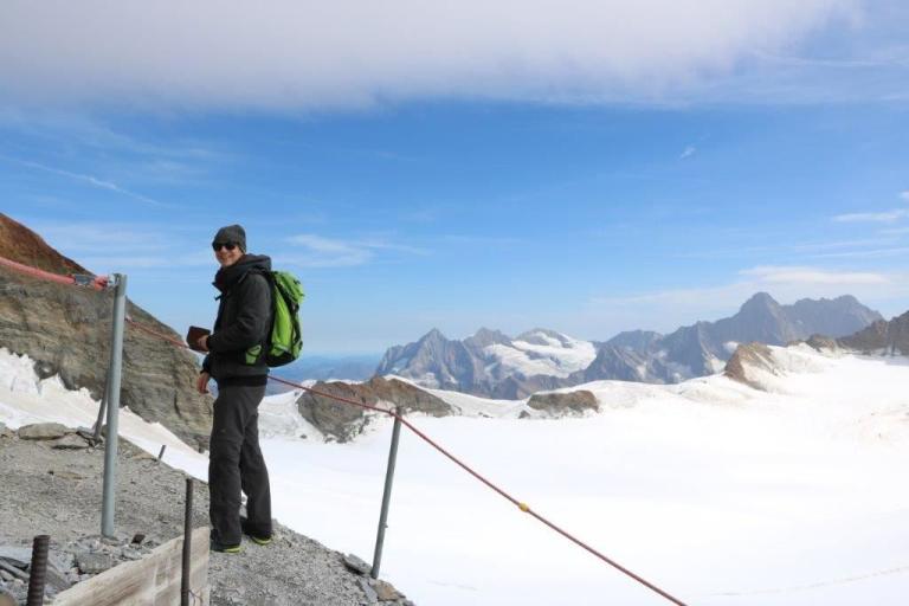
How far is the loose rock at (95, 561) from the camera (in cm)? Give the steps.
Opposite edges: (74, 562), (112, 562)
Real span ≈ 21.9 cm
Span in the image = 112 − 74 = 38 px
Focal length ≈ 650 px
Distance from the camera = focal length × real span / span in the image = 650 × 21.9 / 38 = 374.6 cm
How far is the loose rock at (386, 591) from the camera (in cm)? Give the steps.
Opposite edges: (376, 581), (398, 601)
Real span ≈ 25.3 cm
Span in the image = √((398 − 376)² + (601 − 581)²) = 30 px
Distance from the camera = focal length × real span / span in the image = 650 × 25.3 / 30 = 548.2 cm
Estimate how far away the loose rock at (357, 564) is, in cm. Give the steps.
Opposite edges: (343, 558), (370, 573)
Real span ≈ 29.4 cm
Span in the image = √((370 − 343)² + (573 − 558)²) = 31 px
Distance from the camera = focal length × real span / span in the image = 650 × 29.4 / 31 = 616.5 cm
